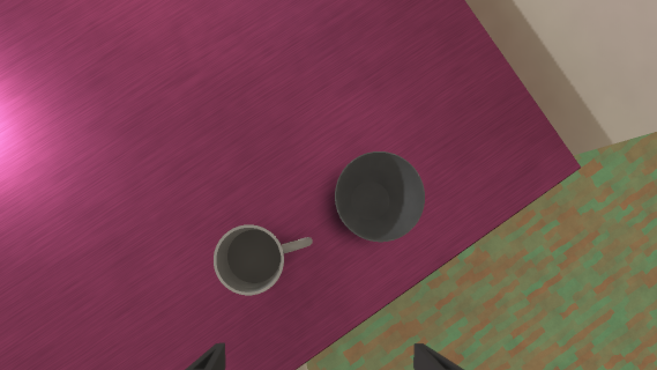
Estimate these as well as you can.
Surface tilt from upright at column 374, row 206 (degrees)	90°
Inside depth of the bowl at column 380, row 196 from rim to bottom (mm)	52 mm
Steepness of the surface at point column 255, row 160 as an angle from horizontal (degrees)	0°
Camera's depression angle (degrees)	80°
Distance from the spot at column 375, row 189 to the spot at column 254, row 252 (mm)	179 mm
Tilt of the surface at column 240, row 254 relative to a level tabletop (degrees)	0°
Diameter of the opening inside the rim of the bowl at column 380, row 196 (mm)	105 mm
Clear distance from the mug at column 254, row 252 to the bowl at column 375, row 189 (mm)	42 mm
